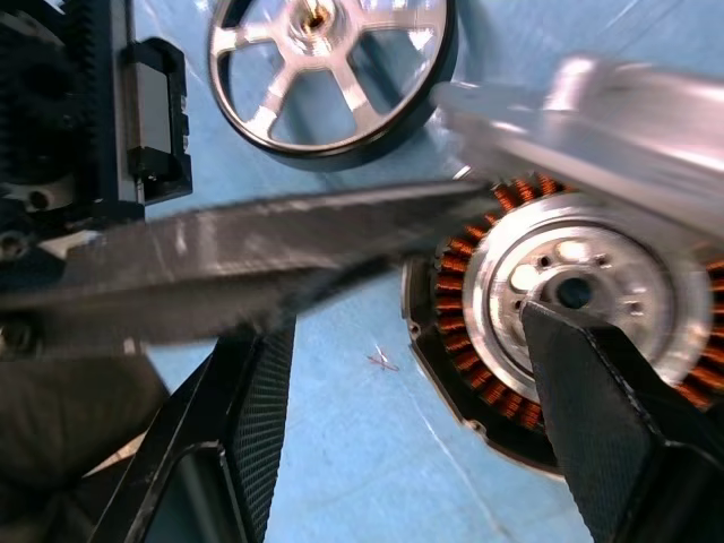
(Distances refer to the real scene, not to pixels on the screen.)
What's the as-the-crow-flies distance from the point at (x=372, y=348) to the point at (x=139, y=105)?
124 millimeters.
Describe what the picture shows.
Two black gripper fingers reach over a scuffed blue surface holding a spoked metal wheel and a round motor part with copper windings, with blurry metal parts in front and black machinery at the left.
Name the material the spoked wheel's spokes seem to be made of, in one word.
Metal
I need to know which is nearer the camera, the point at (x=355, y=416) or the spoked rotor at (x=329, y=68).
The spoked rotor at (x=329, y=68).
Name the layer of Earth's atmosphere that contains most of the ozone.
Most of the ozone is in the stratosphere.
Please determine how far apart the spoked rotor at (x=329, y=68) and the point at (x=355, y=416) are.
139 millimeters.
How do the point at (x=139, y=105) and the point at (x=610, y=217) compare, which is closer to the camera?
The point at (x=139, y=105).
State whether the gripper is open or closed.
The gripper is open.
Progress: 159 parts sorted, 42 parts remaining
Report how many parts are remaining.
There are 42 parts remaining.
